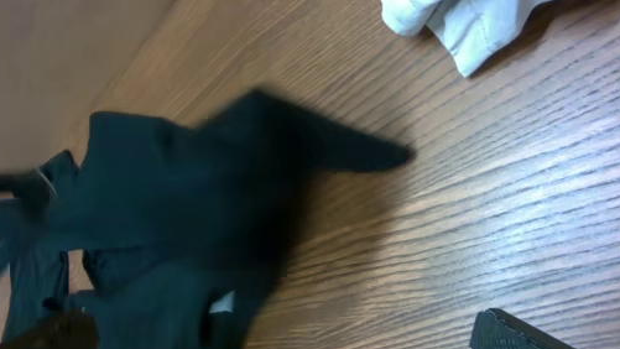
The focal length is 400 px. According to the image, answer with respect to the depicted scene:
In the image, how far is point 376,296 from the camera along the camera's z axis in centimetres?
30.0

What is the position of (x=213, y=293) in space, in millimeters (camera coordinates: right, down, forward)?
(-101, 124, 410)

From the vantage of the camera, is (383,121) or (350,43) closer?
(383,121)

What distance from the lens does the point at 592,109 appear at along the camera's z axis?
0.23m

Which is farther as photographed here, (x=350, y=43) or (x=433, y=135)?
(x=350, y=43)

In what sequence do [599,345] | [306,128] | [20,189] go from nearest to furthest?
[20,189]
[599,345]
[306,128]

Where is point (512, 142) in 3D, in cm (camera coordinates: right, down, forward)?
(12.5, -1.9, 25.6)

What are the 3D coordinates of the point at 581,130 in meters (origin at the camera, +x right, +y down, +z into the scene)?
(0.152, -0.025, 0.235)

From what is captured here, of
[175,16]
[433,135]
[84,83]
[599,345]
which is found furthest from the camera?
[84,83]

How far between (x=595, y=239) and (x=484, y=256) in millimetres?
58

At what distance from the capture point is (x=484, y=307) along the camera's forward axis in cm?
25.5

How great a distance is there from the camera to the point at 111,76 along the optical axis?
0.63 metres

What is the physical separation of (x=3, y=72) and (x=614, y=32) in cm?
68.4

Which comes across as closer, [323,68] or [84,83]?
[323,68]

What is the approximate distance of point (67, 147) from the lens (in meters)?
0.73

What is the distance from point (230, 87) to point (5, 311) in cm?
70.8

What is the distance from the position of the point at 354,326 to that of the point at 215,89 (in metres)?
0.29

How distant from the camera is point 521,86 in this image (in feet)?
0.84

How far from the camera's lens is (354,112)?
333 millimetres

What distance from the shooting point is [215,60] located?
463 mm

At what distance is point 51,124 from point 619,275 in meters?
0.80

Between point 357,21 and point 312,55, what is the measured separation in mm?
50

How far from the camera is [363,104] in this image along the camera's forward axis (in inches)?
12.93
